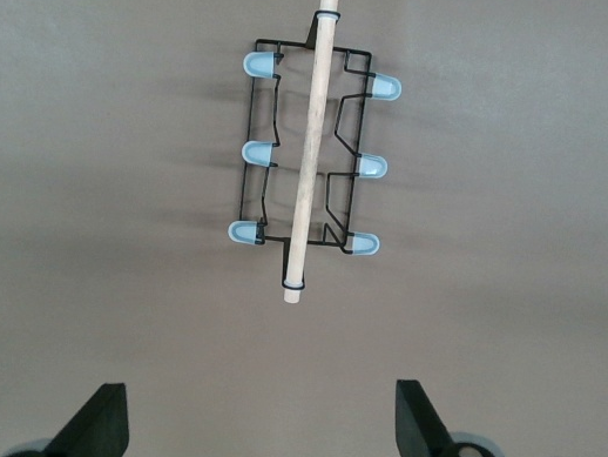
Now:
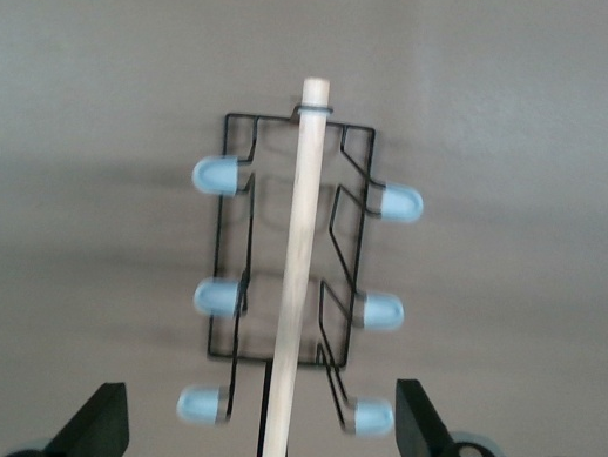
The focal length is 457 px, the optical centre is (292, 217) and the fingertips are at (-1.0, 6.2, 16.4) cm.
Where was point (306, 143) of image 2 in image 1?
[322, 36]
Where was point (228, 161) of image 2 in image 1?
[267, 55]
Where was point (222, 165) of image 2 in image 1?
[263, 57]
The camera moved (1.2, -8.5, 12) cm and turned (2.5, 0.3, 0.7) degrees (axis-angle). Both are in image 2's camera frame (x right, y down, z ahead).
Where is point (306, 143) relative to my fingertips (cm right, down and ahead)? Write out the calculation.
Match in image 1: (322, 36)
Lens distortion: small
Without the rotation = (322, 36) rotated by (-2.5, -0.3, -0.7) degrees = (317, 58)
Parallax in y = 58 - 143 = -85 px
Pixels from centre = 58 - 217 = -159 px
Depth = (focal length * move down - pixels from centre * move ahead) / parallax = (457 * (-8.5) - (-159) * 12) / (-85) = (-3884.5 - (-1908)) / (-85) = -1976.5 / (-85) = 23.3 cm
Right of the camera = (x - centre x) * depth / focal length = (306 - 292) * 23.3 / 457 = 0.7 cm
Down from the camera = (y - centre y) * depth / focal length = (143 - 217) * 23.3 / 457 = -3.8 cm
From the fingertips = (right, down, depth) - fingertips = (0.7, -3.8, 23.3) - (-1.0, 6.2, 16.4) = (1.7, -10.0, 6.9) cm
Between the fingers? no
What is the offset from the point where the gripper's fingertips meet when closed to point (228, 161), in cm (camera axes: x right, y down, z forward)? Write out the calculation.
Match in image 1: (267, 55)
Lens distortion: small
Without the rotation = (267, 55) rotated by (-2.5, -0.3, -0.7) degrees = (263, 77)
Parallax in y = 77 - 161 = -84 px
Pixels from centre = 77 - 217 = -140 px
Depth = (focal length * move down - pixels from centre * move ahead) / parallax = (457 * (-8.5) - (-140) * 12) / (-84) = (-3884.5 - (-1680)) / (-84) = -2204.5 / (-84) = 26.2 cm
Right of the camera = (x - centre x) * depth / focal length = (228 - 292) * 26.2 / 457 = -3.7 cm
Down from the camera = (y - centre y) * depth / focal length = (161 - 217) * 26.2 / 457 = -3.2 cm
From the fingertips = (right, down, depth) - fingertips = (-3.7, -3.2, 26.2) - (-1.0, 6.2, 16.4) = (-2.7, -9.4, 9.8) cm
Between the fingers? no
